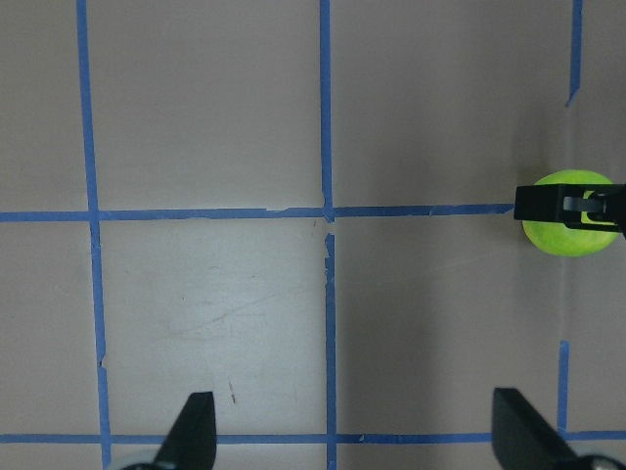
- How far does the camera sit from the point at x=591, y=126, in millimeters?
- About 443 millimeters.
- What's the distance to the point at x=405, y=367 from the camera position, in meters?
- About 0.470 meters.
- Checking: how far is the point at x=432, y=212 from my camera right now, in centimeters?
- About 45.4 centimeters.
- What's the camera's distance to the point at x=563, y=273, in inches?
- About 18.0 inches.
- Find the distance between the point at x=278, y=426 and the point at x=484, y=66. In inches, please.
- About 16.5 inches.
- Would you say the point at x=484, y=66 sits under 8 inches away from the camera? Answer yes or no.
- No.
